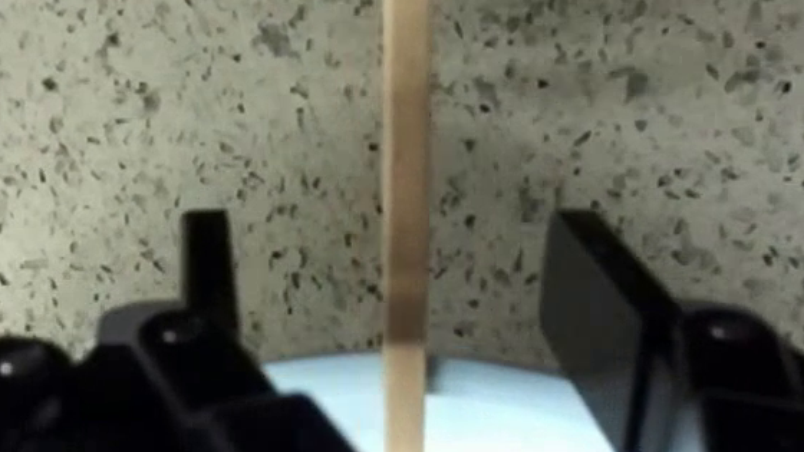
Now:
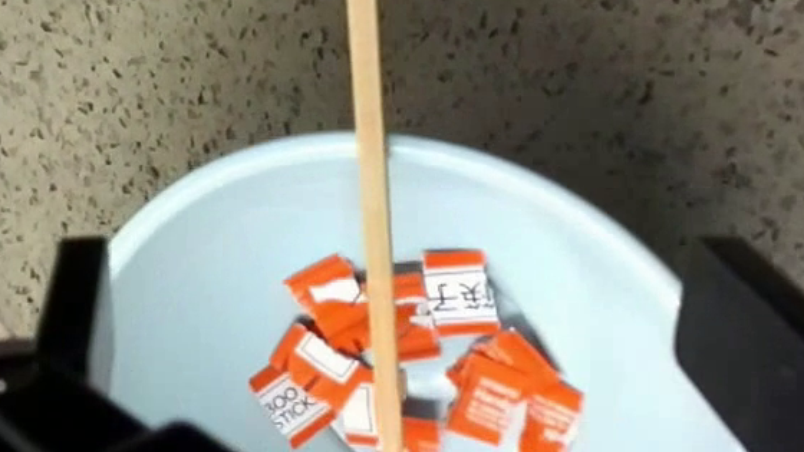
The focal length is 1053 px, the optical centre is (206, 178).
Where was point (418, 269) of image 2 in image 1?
out of view
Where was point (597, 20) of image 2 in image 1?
[669, 276]
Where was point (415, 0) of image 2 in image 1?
[430, 225]
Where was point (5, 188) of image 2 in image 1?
out of view
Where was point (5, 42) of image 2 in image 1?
out of view
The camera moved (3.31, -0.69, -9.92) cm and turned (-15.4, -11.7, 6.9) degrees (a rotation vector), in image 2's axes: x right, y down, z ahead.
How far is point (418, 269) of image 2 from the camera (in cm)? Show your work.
Match in image 1: out of view, so can't triangulate
Depth by eye ~ 31.5 cm
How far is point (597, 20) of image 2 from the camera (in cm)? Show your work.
Match in image 1: (669, 276)
Lens distortion: small
Corrected for the turn = (669, 276) rotated by (15.4, 11.7, -6.9) degrees = (960, -95)
Shift in x = 960 - 597 = 363 px
Pixels from centre = 960 - 206 = 754 px
Depth = (focal length * move right - pixels from centre * move ahead) / shift = (1053 * 3.31 - 754 * (-9.92)) / 363 = (3485.43 - (-7479.68)) / 363 = 10965.11 / 363 = 30.2 cm
